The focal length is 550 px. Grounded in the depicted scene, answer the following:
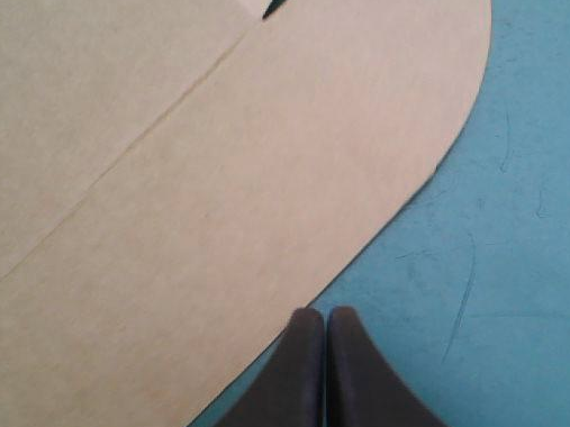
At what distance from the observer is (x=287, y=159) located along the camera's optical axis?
23.5 cm

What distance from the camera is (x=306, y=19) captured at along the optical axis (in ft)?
0.820

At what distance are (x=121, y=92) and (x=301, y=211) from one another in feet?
0.315

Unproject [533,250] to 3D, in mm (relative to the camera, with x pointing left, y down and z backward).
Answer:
(-99, 15, -218)

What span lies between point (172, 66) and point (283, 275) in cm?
10.6

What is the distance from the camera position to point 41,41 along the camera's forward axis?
0.257 meters

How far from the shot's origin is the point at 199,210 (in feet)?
0.764

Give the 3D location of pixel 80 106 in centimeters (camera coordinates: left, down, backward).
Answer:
(8.9, -4.7, -24.7)

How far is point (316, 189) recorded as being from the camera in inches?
9.11

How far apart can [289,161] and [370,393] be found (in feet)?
0.523

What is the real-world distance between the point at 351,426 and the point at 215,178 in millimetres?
170

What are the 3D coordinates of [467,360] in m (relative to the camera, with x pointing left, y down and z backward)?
(-0.069, 0.056, -0.210)

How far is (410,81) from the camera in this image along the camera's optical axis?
24.0 centimetres

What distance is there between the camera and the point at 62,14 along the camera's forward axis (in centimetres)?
26.0

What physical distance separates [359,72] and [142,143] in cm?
9.9

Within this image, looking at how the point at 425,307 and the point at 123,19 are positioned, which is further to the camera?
the point at 123,19

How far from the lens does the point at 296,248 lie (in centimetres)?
22.6

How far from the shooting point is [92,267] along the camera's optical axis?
23.0cm

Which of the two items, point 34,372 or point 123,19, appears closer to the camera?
point 34,372

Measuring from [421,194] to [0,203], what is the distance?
0.574 ft

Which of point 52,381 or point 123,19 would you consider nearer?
point 52,381
